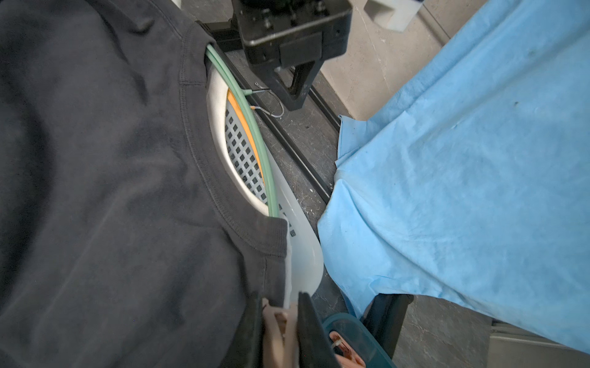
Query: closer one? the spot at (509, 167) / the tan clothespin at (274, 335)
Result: the tan clothespin at (274, 335)
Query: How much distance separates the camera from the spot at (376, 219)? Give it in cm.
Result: 31.7 centimeters
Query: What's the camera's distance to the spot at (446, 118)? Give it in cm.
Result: 31.0 centimeters
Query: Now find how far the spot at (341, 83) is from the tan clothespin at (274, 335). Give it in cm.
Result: 60.9 centimeters
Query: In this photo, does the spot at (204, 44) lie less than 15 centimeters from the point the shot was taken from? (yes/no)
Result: no
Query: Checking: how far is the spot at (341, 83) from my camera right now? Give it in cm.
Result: 56.9 centimeters
